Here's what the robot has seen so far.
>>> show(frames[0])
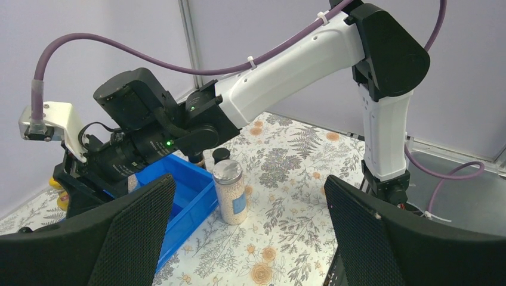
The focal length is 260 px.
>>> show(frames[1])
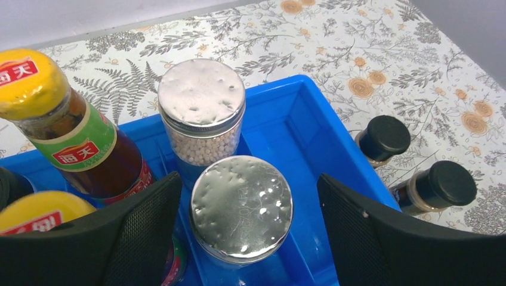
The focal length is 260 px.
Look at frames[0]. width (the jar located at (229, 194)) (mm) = 58
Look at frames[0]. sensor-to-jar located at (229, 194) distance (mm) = 503
